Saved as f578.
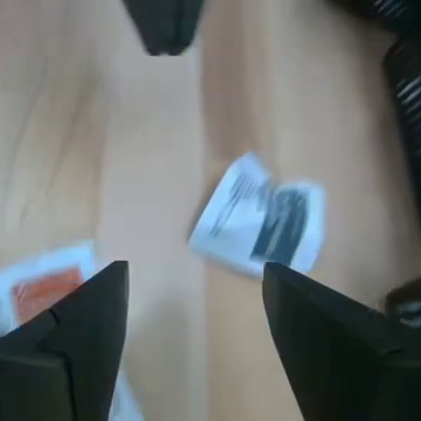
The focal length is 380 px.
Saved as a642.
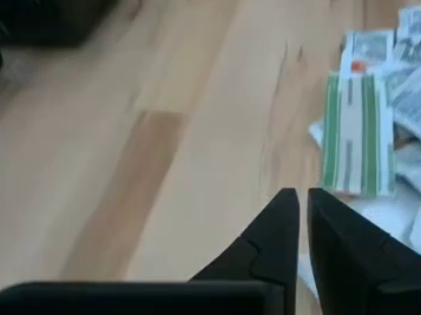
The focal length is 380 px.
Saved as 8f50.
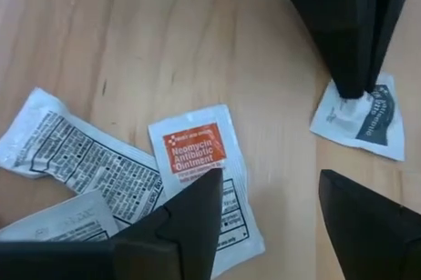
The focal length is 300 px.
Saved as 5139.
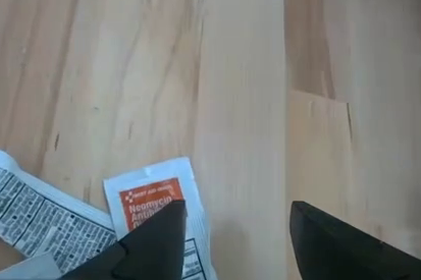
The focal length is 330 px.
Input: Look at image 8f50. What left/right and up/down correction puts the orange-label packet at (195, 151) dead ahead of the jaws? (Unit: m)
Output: left by 0.029, up by 0.007
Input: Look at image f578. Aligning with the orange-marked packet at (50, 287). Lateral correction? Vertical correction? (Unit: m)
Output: left by 0.046, down by 0.010
